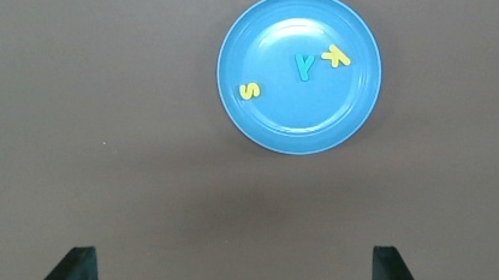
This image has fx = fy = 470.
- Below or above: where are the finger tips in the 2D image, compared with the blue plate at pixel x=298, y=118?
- In the 2D image, the finger tips are below the blue plate at pixel x=298, y=118.
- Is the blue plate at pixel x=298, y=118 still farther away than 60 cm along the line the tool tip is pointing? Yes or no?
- No.
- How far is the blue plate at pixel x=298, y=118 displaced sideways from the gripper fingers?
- From here, 51 mm right.
